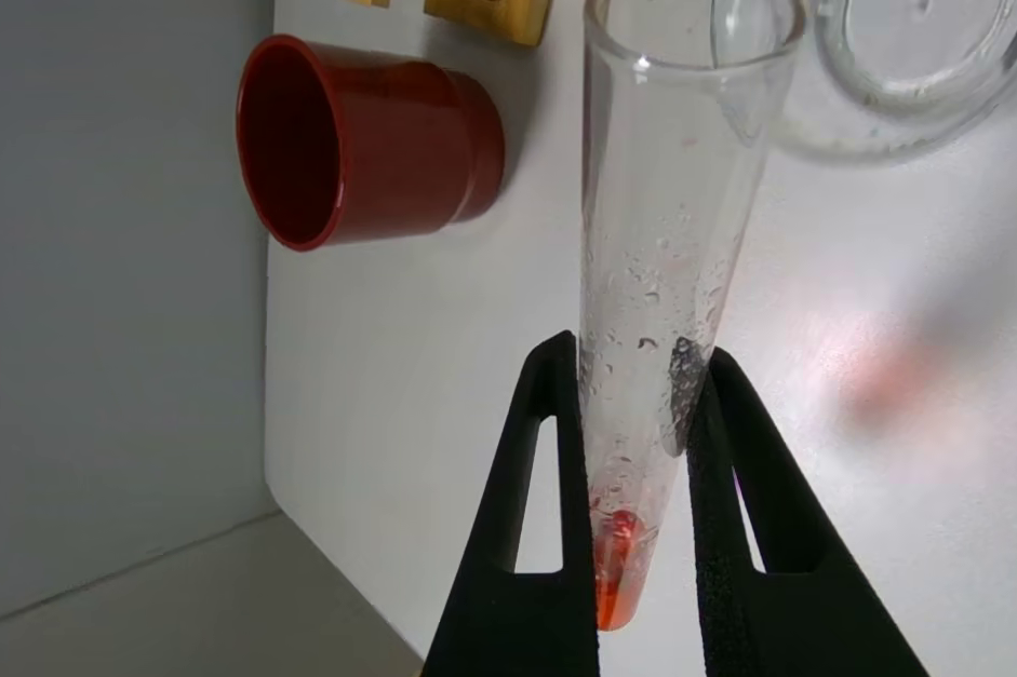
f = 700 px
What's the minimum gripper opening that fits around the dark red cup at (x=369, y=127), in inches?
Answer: 3.0
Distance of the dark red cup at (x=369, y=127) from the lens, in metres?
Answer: 0.258
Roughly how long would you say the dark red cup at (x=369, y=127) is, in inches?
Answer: 4.5
